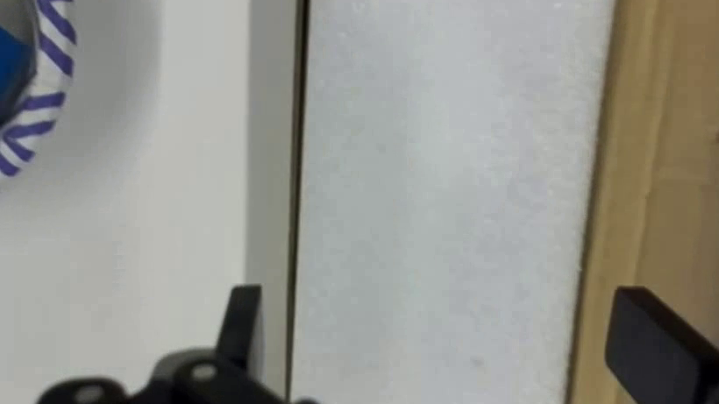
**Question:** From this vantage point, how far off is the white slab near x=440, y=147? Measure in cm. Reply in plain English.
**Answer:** The distance from the camera to the white slab near x=440, y=147 is 29.6 centimetres.

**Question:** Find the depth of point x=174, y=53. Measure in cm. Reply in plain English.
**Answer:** Point x=174, y=53 has a depth from the camera of 26.9 centimetres.

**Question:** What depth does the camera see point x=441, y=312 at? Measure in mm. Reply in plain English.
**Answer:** From the lens, point x=441, y=312 is about 311 millimetres away.

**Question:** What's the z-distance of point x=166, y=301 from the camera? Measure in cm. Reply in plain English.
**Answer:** The distance from the camera to point x=166, y=301 is 29.0 centimetres.

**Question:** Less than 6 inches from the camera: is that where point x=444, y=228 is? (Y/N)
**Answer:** N

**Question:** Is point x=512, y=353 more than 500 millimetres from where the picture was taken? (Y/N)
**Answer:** N

